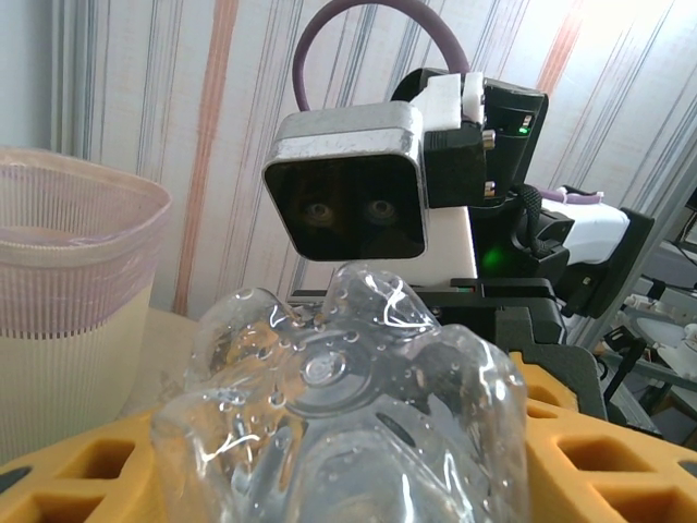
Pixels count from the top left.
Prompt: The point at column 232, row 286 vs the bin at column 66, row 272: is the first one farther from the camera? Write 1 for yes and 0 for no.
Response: 1

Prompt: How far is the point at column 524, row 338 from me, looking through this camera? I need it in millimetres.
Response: 123 millimetres

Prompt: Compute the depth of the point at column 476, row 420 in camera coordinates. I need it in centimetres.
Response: 6.5 centimetres

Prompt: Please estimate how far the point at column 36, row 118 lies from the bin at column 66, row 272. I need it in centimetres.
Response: 59.1 centimetres

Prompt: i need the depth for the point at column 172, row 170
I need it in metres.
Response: 0.789 metres

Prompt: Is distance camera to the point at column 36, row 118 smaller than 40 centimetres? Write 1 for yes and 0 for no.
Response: 0

